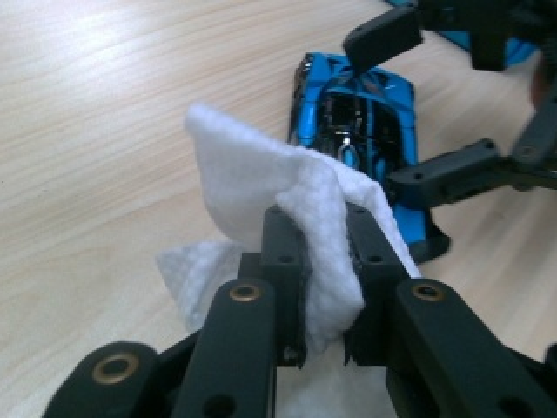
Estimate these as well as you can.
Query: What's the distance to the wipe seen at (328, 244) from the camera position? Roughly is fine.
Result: Approx. 3 inches.
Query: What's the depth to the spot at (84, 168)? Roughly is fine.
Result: Approx. 7 inches.
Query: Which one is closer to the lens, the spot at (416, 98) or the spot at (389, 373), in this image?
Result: The spot at (389, 373).
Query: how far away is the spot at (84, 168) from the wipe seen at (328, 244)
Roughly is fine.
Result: Approx. 5 inches.
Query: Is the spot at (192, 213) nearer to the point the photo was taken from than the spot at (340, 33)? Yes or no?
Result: Yes.
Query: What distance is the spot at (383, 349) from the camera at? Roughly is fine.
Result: Approx. 3 inches.
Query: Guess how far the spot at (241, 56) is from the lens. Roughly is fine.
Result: Approx. 9 inches.
